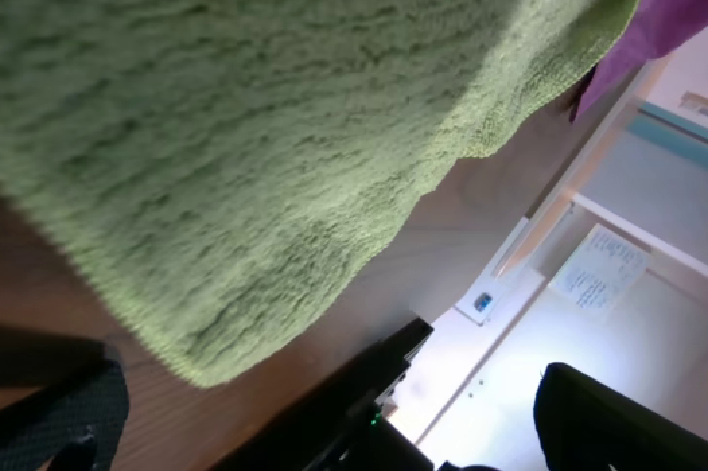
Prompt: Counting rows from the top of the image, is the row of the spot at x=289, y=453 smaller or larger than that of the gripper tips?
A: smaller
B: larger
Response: B: larger

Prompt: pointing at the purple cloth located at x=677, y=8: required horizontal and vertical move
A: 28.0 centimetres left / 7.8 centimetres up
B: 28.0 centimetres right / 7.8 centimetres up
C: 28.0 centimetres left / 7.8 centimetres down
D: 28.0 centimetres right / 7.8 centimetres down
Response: B: 28.0 centimetres right / 7.8 centimetres up

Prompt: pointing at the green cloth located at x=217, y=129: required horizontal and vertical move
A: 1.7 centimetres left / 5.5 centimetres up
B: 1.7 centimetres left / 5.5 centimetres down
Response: A: 1.7 centimetres left / 5.5 centimetres up

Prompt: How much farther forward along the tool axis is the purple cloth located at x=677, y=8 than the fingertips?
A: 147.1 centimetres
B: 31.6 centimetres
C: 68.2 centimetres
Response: B: 31.6 centimetres

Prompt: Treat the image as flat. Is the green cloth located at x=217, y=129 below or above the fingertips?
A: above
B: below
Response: A: above

